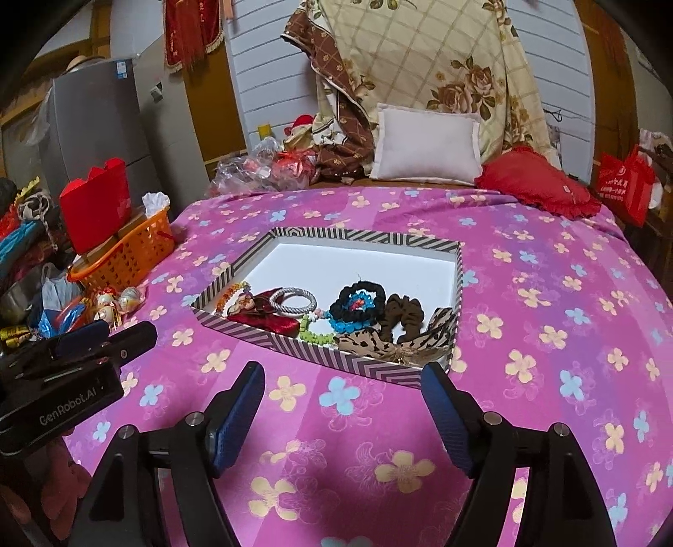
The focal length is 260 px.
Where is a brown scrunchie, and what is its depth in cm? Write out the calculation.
Location: (403, 310)
Opposite edges: (384, 315), (421, 325)
Span in pixels = √((421 − 384)² + (325 − 315)²) = 38 px
Actual span ≈ 4.2 cm
Depth = focal length × actual span ÷ span in pixels = 260 × 4.2 ÷ 38 = 28.7 cm
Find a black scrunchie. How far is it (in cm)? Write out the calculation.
Location: (337, 310)
Opposite edges: (335, 301), (385, 301)
Span in pixels = 385 − 335 = 50 px
Actual span ≈ 5.7 cm
Depth = focal length × actual span ÷ span in pixels = 260 × 5.7 ÷ 50 = 29.6 cm
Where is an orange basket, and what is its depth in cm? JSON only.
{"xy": [127, 261], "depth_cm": 44.7}
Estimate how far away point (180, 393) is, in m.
0.255
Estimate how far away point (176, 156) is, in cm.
126.0
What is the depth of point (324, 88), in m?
0.781
